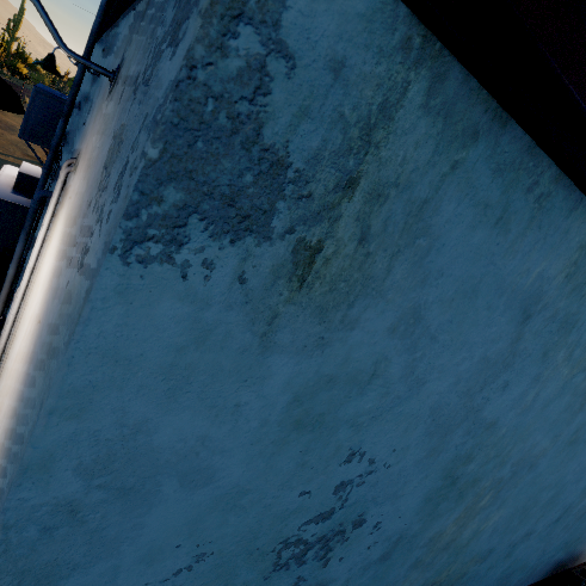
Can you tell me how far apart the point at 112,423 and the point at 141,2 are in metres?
1.70

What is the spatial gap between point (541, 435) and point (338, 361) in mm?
1951

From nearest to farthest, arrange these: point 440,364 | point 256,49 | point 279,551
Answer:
point 256,49 → point 440,364 → point 279,551

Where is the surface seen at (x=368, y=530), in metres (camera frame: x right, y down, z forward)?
(0.36, 1.16, 2.02)

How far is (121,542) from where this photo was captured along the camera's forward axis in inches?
47.4

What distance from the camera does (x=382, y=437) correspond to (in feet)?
5.38

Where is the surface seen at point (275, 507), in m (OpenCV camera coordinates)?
(-0.07, 0.81, 1.52)

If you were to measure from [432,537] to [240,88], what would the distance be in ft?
9.04

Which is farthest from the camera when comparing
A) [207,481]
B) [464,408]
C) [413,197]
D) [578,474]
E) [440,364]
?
[578,474]

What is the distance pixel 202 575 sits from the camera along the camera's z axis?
4.96 ft

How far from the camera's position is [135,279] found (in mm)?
808

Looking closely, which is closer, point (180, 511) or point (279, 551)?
point (180, 511)

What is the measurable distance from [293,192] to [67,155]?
2923mm

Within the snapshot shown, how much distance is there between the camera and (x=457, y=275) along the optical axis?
135 cm

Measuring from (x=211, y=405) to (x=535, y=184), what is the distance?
1249mm

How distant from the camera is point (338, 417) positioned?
4.67 ft

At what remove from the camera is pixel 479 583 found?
3.62 metres

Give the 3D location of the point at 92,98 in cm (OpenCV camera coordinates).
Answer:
(-135, -131, 239)

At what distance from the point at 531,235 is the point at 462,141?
0.58m

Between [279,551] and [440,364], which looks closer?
[440,364]

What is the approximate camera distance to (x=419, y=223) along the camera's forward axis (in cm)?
114

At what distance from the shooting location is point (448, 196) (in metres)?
1.14

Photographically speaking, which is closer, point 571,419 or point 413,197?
point 413,197
